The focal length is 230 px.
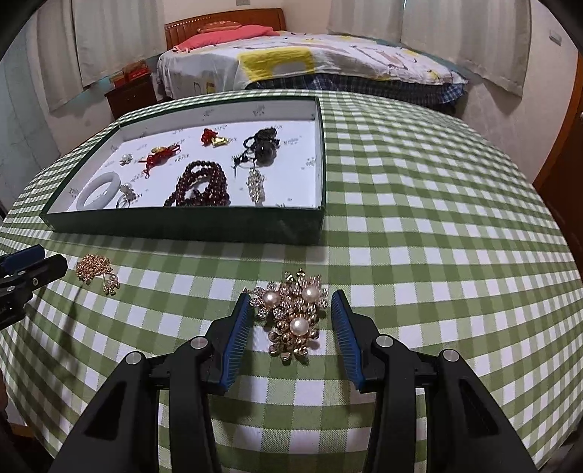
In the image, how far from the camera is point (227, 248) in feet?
0.51

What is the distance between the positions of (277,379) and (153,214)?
0.13 m

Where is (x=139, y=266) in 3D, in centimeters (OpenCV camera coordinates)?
(-11.5, 2.2, 14.6)

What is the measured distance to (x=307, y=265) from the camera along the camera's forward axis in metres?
0.15

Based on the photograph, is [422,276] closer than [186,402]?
No

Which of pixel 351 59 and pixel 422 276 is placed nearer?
pixel 422 276

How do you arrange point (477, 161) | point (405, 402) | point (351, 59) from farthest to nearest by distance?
1. point (351, 59)
2. point (477, 161)
3. point (405, 402)

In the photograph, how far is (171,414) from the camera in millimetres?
42

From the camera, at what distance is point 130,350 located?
0.11m

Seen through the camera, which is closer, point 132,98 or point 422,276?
point 422,276

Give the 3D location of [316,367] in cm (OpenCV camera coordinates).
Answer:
(1.3, 6.9, 10.6)

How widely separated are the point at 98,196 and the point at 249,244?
0.22m

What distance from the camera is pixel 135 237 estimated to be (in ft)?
0.54

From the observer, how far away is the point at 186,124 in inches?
11.14

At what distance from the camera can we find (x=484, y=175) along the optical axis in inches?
8.59

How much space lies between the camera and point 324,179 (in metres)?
0.14

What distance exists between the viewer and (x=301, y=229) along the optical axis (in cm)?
14.0

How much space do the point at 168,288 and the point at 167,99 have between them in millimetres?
2426

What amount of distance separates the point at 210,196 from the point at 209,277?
0.226 feet

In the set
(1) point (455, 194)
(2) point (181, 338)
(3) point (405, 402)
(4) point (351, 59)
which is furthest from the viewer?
(4) point (351, 59)

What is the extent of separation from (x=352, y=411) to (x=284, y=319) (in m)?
0.06

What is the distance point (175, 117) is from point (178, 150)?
0.268 ft

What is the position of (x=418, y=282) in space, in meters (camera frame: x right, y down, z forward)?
(0.084, 0.030, 0.134)
